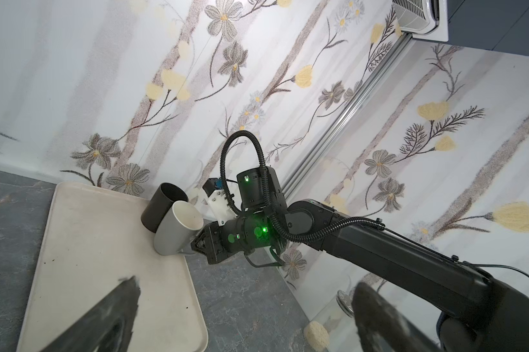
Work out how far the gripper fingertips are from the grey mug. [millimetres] 385 millimeters
